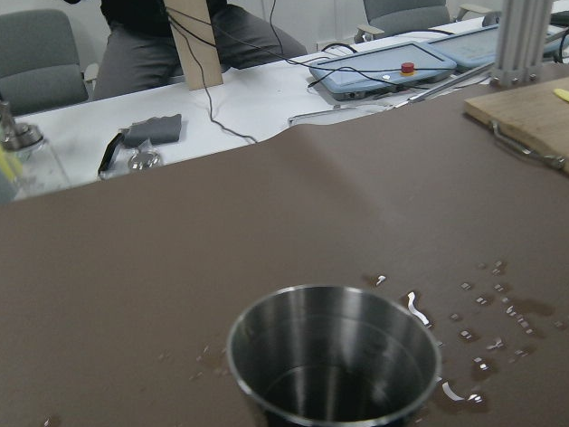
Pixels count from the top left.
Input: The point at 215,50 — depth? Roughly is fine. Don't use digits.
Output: One thousand seventy-four millimetres
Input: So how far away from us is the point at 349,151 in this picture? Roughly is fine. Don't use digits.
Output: Five hundred twenty-seven millimetres
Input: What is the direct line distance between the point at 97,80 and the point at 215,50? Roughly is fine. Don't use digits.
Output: Four hundred eleven millimetres
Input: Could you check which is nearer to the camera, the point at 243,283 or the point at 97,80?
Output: The point at 243,283
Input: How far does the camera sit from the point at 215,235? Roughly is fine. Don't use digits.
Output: Four hundred nineteen millimetres
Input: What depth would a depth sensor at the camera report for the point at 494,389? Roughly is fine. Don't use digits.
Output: Two hundred sixty-two millimetres
